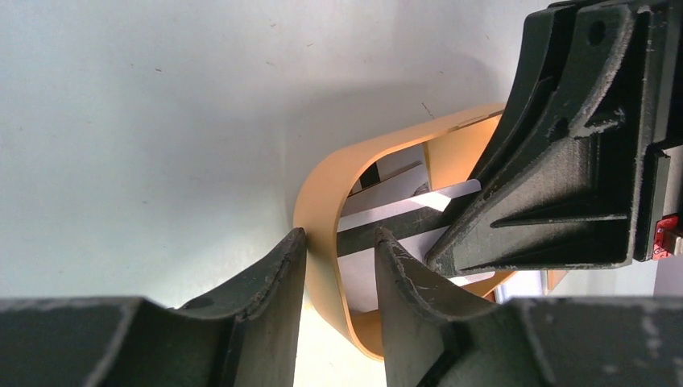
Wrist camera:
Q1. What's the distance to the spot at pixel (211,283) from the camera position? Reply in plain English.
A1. The depth at the spot at pixel (211,283) is 0.151 m.

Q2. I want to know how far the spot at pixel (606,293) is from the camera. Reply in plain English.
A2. From the lens, the spot at pixel (606,293) is about 0.440 m away.

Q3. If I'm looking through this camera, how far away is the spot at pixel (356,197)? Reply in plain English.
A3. From the lens, the spot at pixel (356,197) is about 0.173 m away.

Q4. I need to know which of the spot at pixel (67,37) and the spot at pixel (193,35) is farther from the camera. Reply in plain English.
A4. Measured from the camera, the farther of the spot at pixel (67,37) and the spot at pixel (193,35) is the spot at pixel (193,35).

